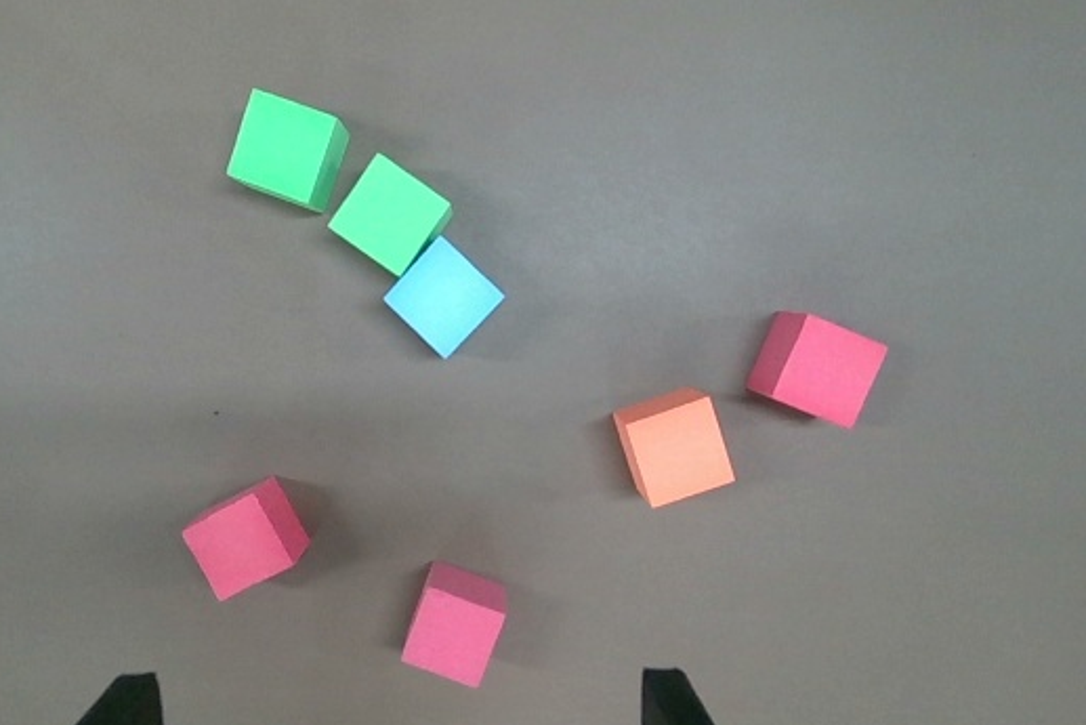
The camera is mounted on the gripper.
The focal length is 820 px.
1. Which horizontal direction does the green block at (290, 146) take toward the pink block at (463, 606) in this image, right or left?
Right.
2. With the gripper camera view in mind, would the pink block at (463, 606) be narrower than 10 cm? True or false?
True.
3. Picture-wise, does getting the green block at (290, 146) to the pink block at (463, 606) require moving it down or up?
Down.
4. Would the green block at (290, 146) turn out too wide for fingers spreading to 4 cm? True or false?
True.
